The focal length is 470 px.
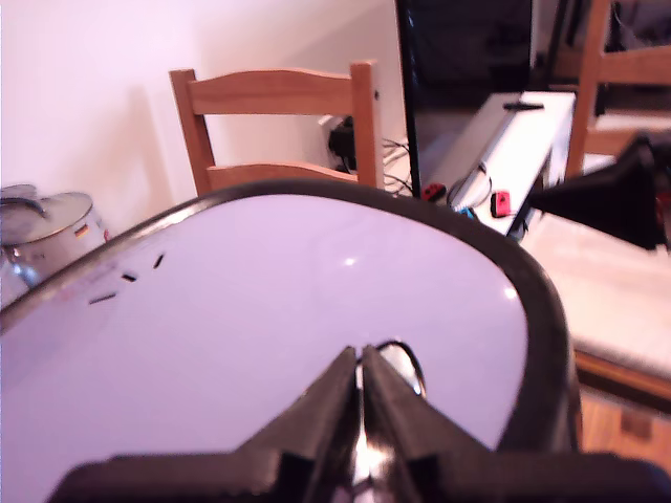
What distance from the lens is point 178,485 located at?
5.4 cm

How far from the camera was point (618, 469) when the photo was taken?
0.053 m

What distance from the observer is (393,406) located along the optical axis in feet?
0.312

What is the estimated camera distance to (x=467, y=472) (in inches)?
2.13

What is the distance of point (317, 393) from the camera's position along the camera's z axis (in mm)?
102

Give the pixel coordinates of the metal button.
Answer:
(402, 362)

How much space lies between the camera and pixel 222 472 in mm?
56

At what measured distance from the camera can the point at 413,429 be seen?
86 millimetres
